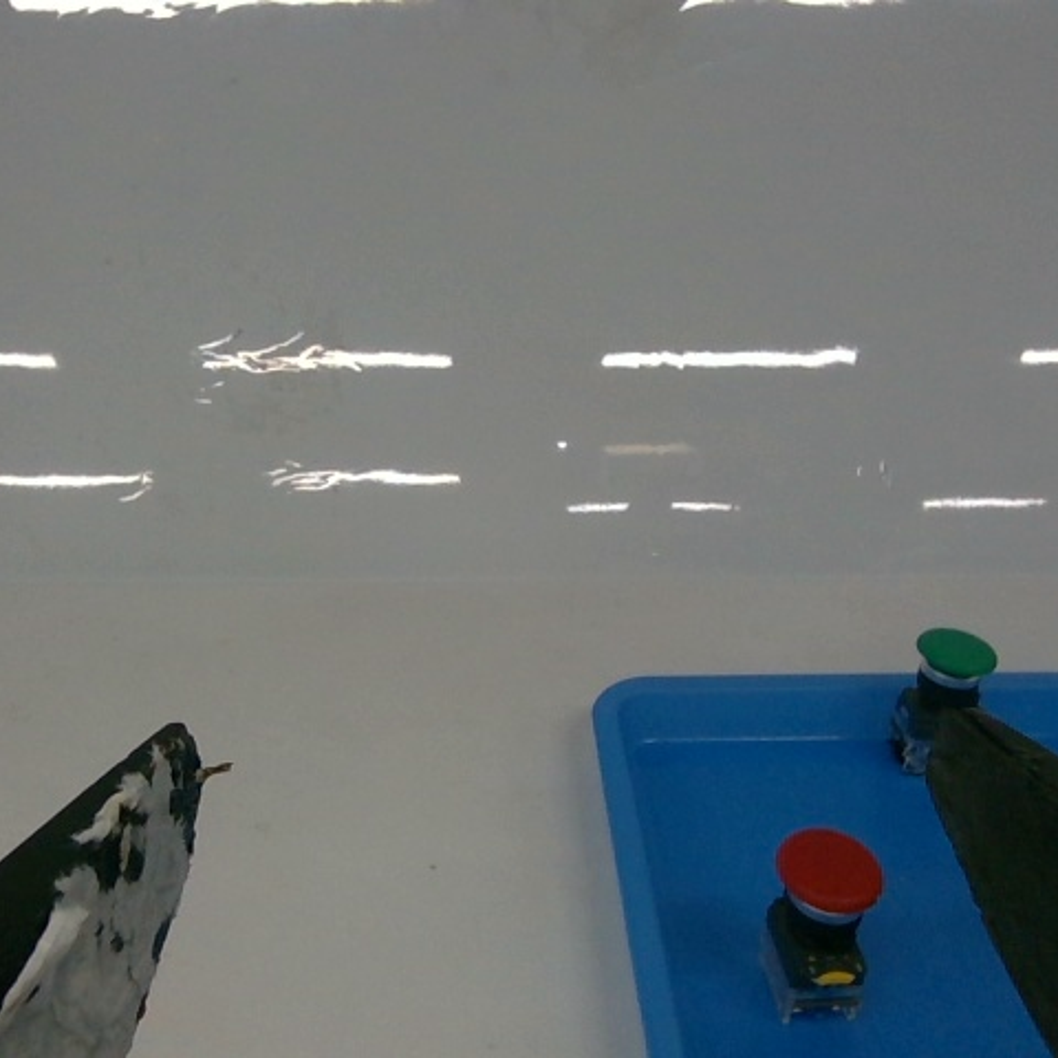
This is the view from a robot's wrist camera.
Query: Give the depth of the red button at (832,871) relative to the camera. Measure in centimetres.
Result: roughly 32.7 centimetres
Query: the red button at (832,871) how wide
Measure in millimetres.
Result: roughly 37 millimetres
